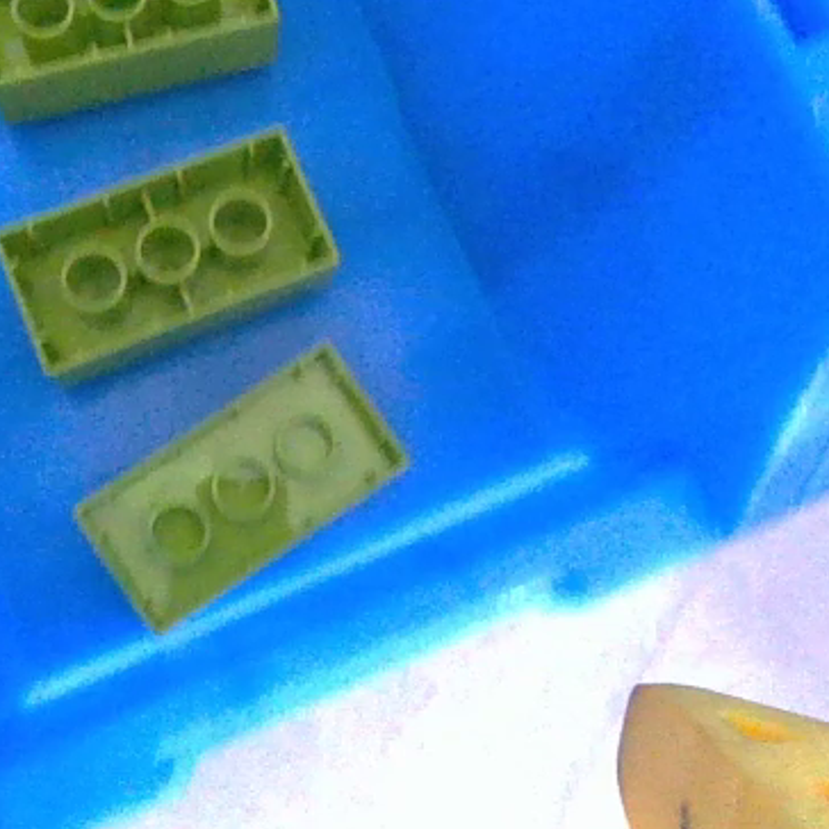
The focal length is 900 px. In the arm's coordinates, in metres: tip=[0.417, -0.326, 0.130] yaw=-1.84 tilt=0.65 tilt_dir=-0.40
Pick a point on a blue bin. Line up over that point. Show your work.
Blue bin: at (647, 119)
Going straight down, the gripper lands at: (256, 679)
Gap right in the picture ≈ 0.055 m
Gap up in the picture ≈ 0.080 m
Picture right, in the arm's axes = (cos(yaw), sin(yaw)) = (cos(-1.84), sin(-1.84)) = (-0.266, -0.964)
Picture up, in the arm's axes = (-sin(yaw), cos(yaw)) = (0.964, -0.266)
Move = gap right · picture right + gap up · picture up = 0.055 · (-0.266, -0.964) + 0.080 · (0.964, -0.266) = (0.062, -0.074) m
Goal = tip + move = (0.417, -0.326) + (0.062, -0.074) = (0.479, -0.400) m
Length of the move = √(0.062² + (-0.074)²) = 0.097 m
Already lined up (within 0.02 m)? 0.097 ≥ 0.02, so no
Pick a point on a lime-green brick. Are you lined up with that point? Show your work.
Lime-green brick: at (299, 449)
Going straight down, the gripper lands at: (256, 679)
Gap right in the picture ≈ 0.012 m
Gap up in the picture ≈ 0.042 m
Picture right, in the arm's axes = (cos(yaw), sin(yaw)) = (cos(-1.84), sin(-1.84)) = (-0.266, -0.964)
Picture up, in the arm's axes = (-sin(yaw), cos(yaw)) = (0.964, -0.266)
Move = gap right · picture right + gap up · picture up = 0.012 · (-0.266, -0.964) + 0.042 · (0.964, -0.266) = (0.037, -0.023) m
Goal = tip + move = (0.417, -0.326) + (0.037, -0.023) = (0.454, -0.349) m
Length of the move = √(0.037² + (-0.023)²) = 0.044 m
Lined up (within 0.02 m)? 0.044 ≥ 0.02, so no
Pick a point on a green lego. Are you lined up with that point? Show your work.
Green lego: at (110, 7)
Going straight down, the gripper lands at: (256, 679)
Gap right in the picture ≈ -0.030 m
Gap up in the picture ≈ 0.141 m
Picture right, in the arm's axes = (cos(yaw), sin(yaw)) = (cos(-1.84), sin(-1.84)) = (-0.266, -0.964)
Picture up, in the arm's axes = (-sin(yaw), cos(yaw)) = (0.964, -0.266)
Move = gap right · picture right + gap up · picture up = -0.030 · (-0.266, -0.964) + 0.141 · (0.964, -0.266) = (0.144, -0.009) m
Goal = tip + move = (0.417, -0.326) + (0.144, -0.009) = (0.561, -0.335) m
Length of the move = √(0.144² + (-0.009)²) = 0.144 m
Lined up (within 0.02 m)? 0.144 ≥ 0.02, so no
